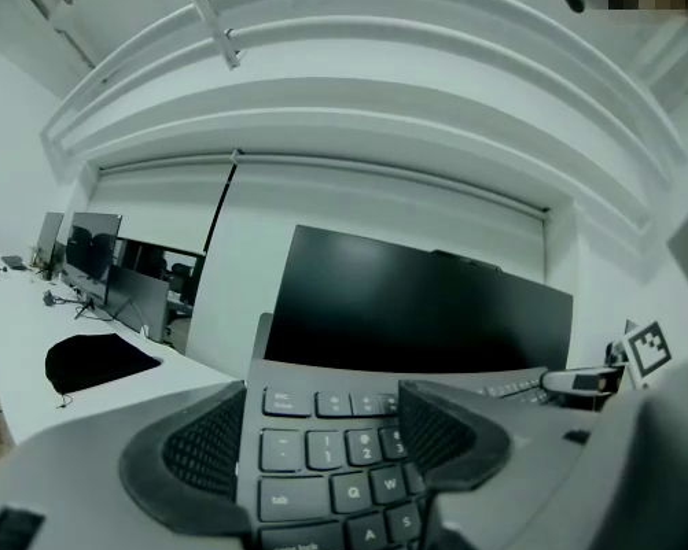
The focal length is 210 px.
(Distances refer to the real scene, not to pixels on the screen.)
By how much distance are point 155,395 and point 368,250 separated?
23.51 inches

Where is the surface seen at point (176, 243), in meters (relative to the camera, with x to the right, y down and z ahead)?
(-0.963, -0.191, 0.981)

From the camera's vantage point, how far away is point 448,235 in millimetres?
920

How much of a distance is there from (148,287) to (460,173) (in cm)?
147.1

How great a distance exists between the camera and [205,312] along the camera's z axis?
894mm

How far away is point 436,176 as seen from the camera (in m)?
0.935

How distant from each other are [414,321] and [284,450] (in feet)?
0.814

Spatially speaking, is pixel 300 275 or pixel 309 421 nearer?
pixel 309 421

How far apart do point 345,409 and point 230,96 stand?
54.25 inches

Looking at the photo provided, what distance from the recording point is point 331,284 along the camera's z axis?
0.286m

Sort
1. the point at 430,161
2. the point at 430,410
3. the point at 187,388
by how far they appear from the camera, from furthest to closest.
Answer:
the point at 430,161 → the point at 187,388 → the point at 430,410

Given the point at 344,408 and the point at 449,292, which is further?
the point at 449,292

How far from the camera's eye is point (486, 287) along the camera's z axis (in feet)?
0.956

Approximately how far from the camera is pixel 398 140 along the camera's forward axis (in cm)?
79.4

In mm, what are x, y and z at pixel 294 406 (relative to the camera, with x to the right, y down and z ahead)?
(-21, 58, 80)

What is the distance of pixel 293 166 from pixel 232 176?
0.364 meters

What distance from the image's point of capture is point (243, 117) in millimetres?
827

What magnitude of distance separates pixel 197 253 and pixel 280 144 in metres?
0.727

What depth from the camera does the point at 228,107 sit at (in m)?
0.871

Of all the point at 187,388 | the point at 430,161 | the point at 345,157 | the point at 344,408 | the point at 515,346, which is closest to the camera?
the point at 344,408

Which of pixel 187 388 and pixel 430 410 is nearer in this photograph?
pixel 430 410

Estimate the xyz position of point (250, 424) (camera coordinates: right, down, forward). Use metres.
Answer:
(-0.037, 0.061, 0.068)

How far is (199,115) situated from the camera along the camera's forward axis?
0.903 meters
